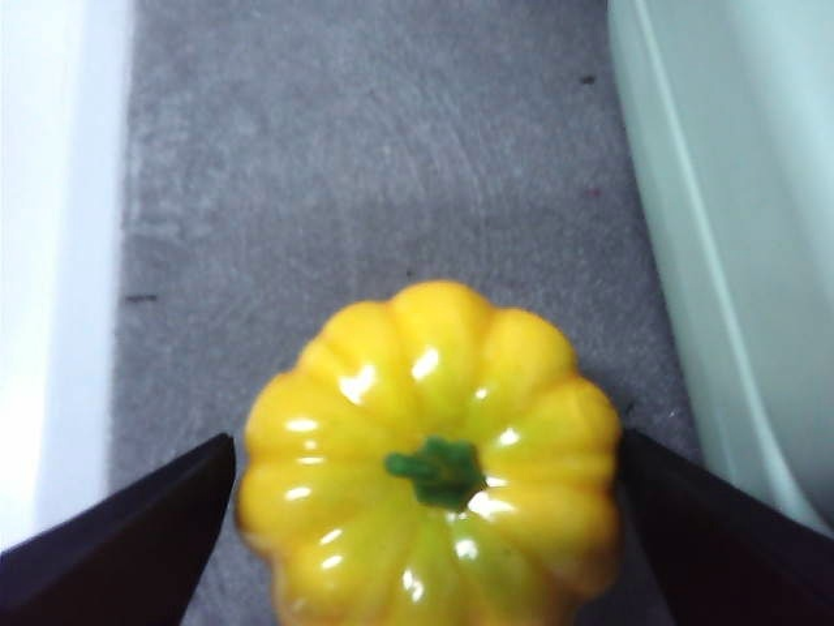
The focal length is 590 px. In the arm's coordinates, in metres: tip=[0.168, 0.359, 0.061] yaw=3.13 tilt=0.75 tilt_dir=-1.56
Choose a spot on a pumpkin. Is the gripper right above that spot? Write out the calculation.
Pumpkin: pixel (430, 457)
Spot straight below the gripper: (432, 452)
Gap right in the picture ≈ 0.000 m
Gap up in the picture ≈ -0.004 m
Picture right, in the arm's axes = (cos(yaw), sin(yaw)) = (cos(3.13), sin(3.13)) = (-1.000, 0.012)
Picture up, in the arm's axes = (-sin(yaw), cos(yaw)) = (-0.012, -1.000)
Move = gap right * picture right + gap up * picture up = 0.000 * (-1.000, 0.012) + (-0.004) * (-0.012, -1.000) = (0.000, 0.004) m
New position = tip + move = (0.168, 0.359) + (0.000, 0.004) = (0.168, 0.363) m
Length of the move = sqrt(0.000^2 + 0.004^2) = 0.004 m
Lined up (within 0.02 m)? 0.004 < 0.02, so yes
